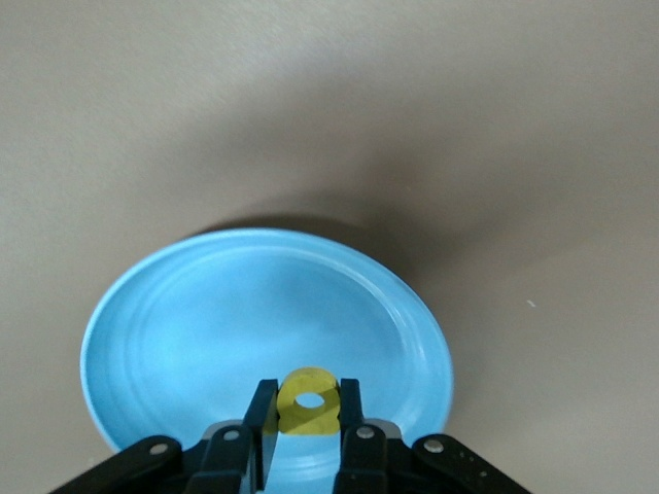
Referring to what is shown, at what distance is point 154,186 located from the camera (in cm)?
19.3

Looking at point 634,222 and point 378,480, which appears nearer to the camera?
point 378,480

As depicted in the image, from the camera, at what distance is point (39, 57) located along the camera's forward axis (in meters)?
0.171

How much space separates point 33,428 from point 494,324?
11.49 inches

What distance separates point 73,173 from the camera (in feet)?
0.623

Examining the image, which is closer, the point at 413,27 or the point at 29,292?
the point at 413,27

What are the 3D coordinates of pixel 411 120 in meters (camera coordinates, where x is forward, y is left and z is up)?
(0.183, -0.036, 0.060)

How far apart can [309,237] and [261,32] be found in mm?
90

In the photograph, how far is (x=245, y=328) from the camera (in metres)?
0.217

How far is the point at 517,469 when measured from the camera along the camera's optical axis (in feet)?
0.895

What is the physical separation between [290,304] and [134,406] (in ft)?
0.362

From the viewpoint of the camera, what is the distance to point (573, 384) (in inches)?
9.64

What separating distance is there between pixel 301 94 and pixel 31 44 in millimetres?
116

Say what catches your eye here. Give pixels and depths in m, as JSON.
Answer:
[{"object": "blue plate", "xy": [228, 320], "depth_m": 0.215}]

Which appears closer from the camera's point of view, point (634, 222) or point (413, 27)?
point (413, 27)

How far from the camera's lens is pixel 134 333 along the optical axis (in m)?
0.211

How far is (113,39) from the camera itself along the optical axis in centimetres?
16.8

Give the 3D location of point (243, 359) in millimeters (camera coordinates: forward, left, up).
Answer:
(225, 50, -61)
